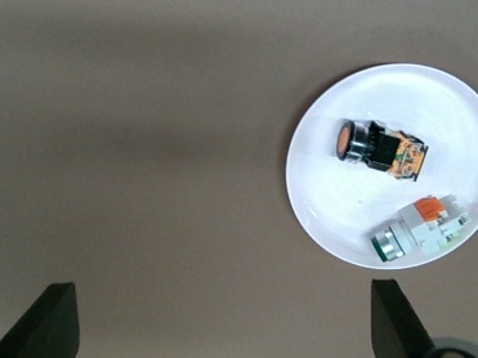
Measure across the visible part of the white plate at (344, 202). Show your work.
Physical size: about 18.0 cm
Edges: (395, 65), (395, 268)
Size in pixels = 268 - 65 = 203 px
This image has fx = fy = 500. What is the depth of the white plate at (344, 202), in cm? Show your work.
Depth = focal length * physical size / size in pixels = 500 * 18.0 / 203 = 44.3 cm
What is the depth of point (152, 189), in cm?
44.6
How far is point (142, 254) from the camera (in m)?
0.460
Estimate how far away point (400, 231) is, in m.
0.429
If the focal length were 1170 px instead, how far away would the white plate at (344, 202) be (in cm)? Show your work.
Depth = focal length * physical size / size in pixels = 1170 * 18.0 / 203 = 103.7 cm
